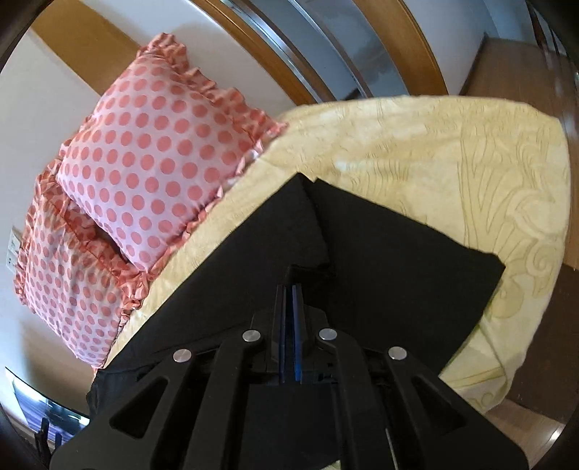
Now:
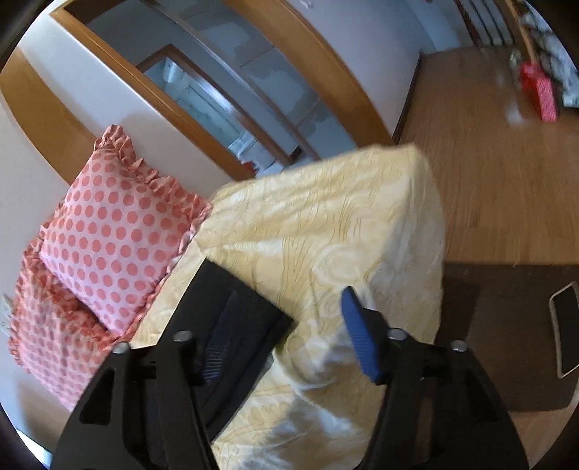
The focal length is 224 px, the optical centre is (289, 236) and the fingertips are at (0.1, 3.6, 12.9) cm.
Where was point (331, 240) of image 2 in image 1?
[523, 184]
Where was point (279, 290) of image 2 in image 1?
[464, 230]
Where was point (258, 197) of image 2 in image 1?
[371, 117]
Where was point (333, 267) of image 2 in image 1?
[531, 216]
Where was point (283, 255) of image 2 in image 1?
[459, 185]
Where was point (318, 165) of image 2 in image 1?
[460, 98]
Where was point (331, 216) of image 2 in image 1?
[505, 157]
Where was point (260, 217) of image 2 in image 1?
[388, 137]
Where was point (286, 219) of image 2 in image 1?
[442, 145]
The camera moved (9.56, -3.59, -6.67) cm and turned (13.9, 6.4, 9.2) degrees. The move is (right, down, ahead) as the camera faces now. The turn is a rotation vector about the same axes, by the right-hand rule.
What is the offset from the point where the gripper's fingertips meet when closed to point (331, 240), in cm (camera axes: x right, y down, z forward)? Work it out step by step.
Match in image 1: (523, 184)
Lens distortion: too large to triangulate
Depth by eye ~ 16.6 cm
Right of the camera = (x - centre x) * depth / focal length = (331 - 289) * 16.6 / 224 = 3.1 cm
Down from the camera = (y - centre y) * depth / focal length = (240 - 236) * 16.6 / 224 = 0.3 cm
Offset = (right, down, depth) - fingertips = (3.1, 0.3, 16.6) - (0.1, 3.6, 12.9) = (3.0, -3.3, 3.7) cm
Between the fingers? no
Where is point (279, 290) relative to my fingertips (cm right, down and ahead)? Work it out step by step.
Match in image 1: (464, 230)
Lens distortion: too large to triangulate
Depth by eye ~ 17.4 cm
Right of the camera ~ -0.8 cm
Down from the camera ~ 4.4 cm
Offset = (right, down, depth) - fingertips = (-0.8, 4.4, 17.4) - (0.1, 3.6, 12.9) = (-0.9, 0.8, 4.5) cm
Between the fingers? no
